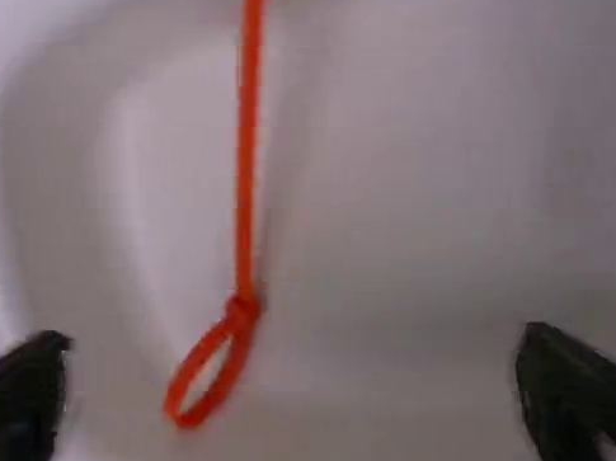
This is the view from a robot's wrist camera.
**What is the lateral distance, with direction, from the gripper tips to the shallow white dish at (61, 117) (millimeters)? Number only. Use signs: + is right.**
-74

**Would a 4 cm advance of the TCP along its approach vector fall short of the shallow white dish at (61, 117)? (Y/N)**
Y

